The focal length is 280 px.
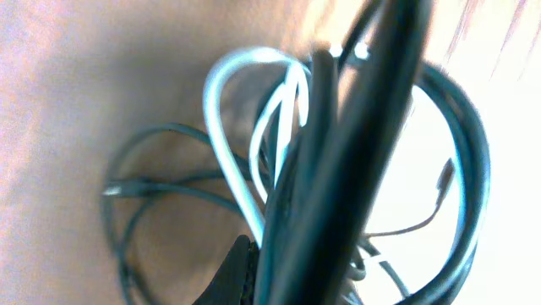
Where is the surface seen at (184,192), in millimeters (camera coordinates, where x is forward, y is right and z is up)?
(171, -55, -25)

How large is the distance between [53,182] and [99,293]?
0.084m

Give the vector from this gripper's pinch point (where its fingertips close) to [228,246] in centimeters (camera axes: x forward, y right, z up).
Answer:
(7.1, -2.5, -2.3)

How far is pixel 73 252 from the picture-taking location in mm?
190

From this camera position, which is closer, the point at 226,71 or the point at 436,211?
the point at 436,211

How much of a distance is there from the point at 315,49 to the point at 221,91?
2.34 inches

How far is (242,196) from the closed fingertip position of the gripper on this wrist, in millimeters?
63

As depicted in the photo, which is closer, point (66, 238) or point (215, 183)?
point (215, 183)

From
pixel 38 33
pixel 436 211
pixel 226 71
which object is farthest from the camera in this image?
pixel 38 33

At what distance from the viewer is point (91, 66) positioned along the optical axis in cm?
18.2

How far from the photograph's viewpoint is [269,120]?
15.6 cm

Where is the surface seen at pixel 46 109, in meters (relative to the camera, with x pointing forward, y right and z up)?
(0.191, -0.158, 0.030)

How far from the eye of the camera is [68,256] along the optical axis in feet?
0.626

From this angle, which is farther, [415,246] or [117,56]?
[117,56]

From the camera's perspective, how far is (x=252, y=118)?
0.160 metres

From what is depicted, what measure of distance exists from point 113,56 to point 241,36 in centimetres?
8.8

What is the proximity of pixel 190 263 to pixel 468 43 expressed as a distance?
0.197 meters

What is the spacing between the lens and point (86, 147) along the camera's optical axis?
0.606 ft

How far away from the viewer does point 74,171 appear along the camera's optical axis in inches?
7.38

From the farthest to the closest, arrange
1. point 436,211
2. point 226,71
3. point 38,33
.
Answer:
point 38,33
point 226,71
point 436,211

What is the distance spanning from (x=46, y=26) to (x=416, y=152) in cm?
25.2

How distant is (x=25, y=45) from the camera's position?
19.3cm

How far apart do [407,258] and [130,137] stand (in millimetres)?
180

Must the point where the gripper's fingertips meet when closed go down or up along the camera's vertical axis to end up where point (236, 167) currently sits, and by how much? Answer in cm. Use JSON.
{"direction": "up", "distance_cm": 2.5}

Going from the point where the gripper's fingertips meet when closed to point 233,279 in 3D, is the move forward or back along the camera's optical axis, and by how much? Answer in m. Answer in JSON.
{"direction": "back", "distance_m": 0.031}

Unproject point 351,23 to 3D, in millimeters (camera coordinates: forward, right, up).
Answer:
(147, 42, 70)

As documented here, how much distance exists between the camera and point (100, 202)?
184 millimetres
